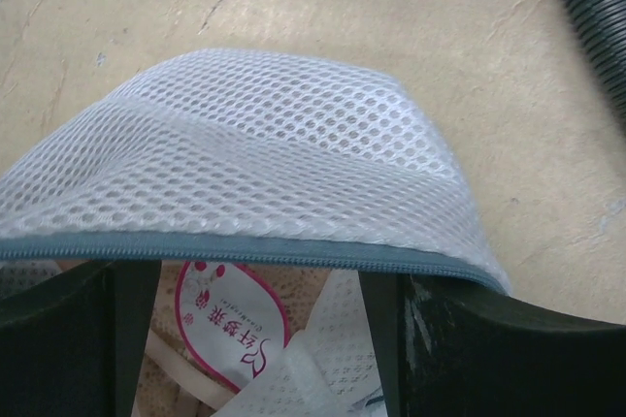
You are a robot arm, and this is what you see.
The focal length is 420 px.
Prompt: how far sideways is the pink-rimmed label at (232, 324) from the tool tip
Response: 13 millimetres left

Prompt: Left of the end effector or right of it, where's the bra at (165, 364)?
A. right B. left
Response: B

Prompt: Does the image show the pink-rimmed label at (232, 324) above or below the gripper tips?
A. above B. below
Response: B

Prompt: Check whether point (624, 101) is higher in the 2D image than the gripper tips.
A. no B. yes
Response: B

